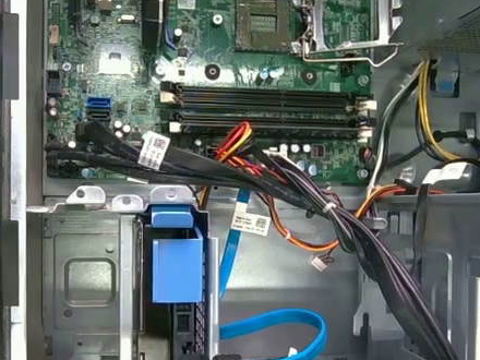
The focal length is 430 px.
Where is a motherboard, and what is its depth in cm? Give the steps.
Position in the image: (176, 39)
Edges: (46, 56), (369, 63)
Size in the image = sqrt((369 - 46)^2 + (63 - 56)^2) = 323 px
Actual size ≈ 24.1 cm
Distance from the camera = focal length * actual size / size in the image = 430 * 24.1 / 323 = 32.1 cm
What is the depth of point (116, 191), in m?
0.32
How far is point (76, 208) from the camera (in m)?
0.18
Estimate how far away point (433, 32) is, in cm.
27.6
